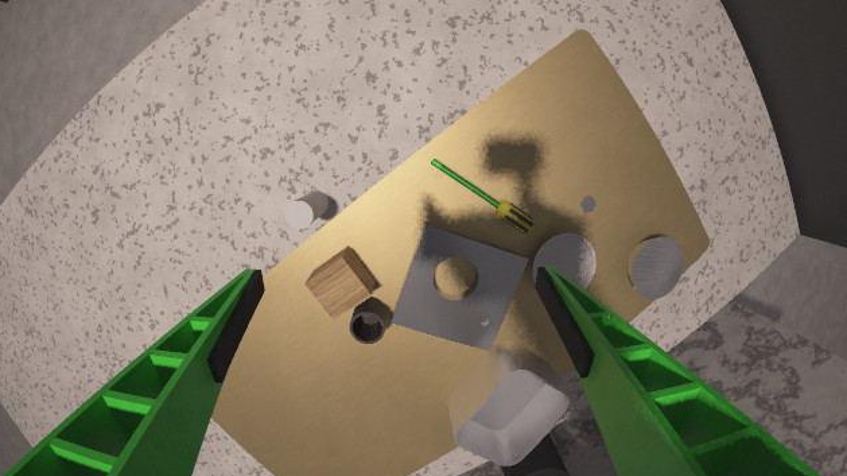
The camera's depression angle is 77 degrees.
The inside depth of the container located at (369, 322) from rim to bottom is 43 mm.
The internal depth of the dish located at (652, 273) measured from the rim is 24 mm.
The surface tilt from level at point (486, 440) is 90 degrees.
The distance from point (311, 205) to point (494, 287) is 209 mm.
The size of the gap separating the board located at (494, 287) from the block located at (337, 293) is 30 mm.
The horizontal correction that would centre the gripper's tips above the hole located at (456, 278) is 117 mm.
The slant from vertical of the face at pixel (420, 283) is 90 degrees.
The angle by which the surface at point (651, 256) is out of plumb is 90 degrees.
